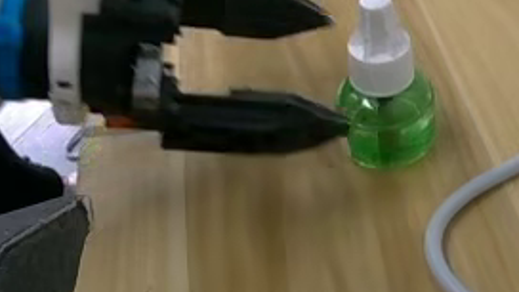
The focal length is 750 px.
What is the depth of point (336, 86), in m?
0.376
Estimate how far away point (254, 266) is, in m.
0.301
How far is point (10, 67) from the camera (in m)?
0.302
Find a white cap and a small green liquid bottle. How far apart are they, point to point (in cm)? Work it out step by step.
White cap: at (382, 50), depth ~ 30.5 cm
Small green liquid bottle: at (386, 98), depth ~ 31.4 cm
Offset in the image plane ~ 1.9 cm
Depth offset = 31.4 - 30.5 = 0.9 cm
Total distance = sqrt(offset in the image plane**2 + depth offset**2) = sqrt(1.9**2 + 0.9**2) = 2.1 cm
